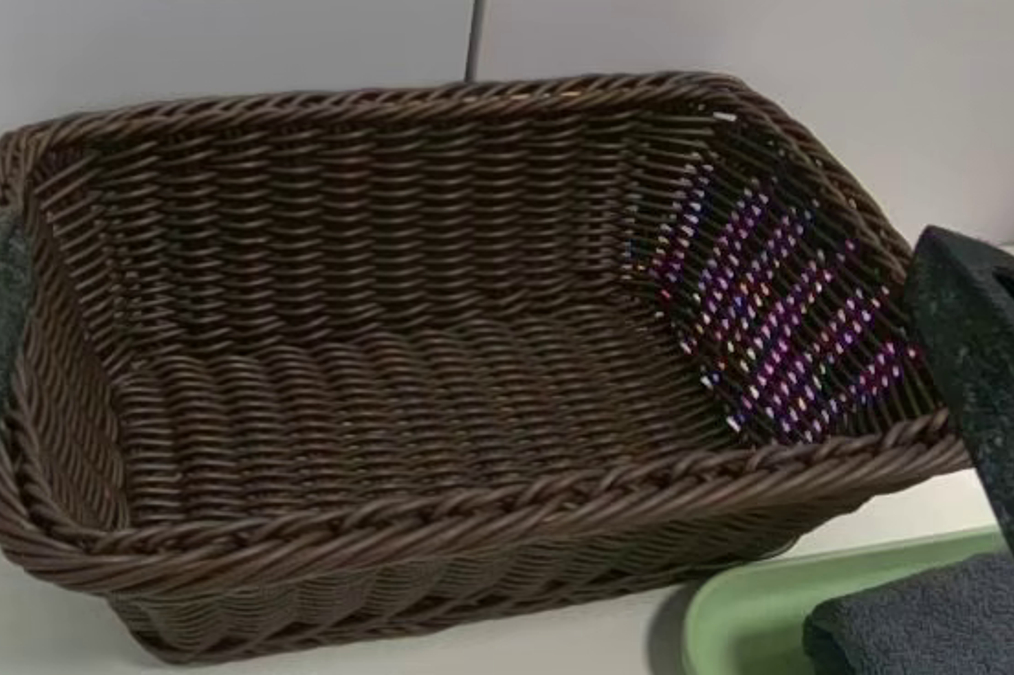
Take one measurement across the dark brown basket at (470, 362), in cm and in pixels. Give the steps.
Actual span ≈ 18.8 cm
Opposite edges: (420, 90), (493, 615)
Span in pixels = √((493 - 420)² + (615 - 90)²) = 530 px
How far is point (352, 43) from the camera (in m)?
0.429
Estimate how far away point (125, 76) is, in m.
0.418
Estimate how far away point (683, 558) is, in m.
0.381
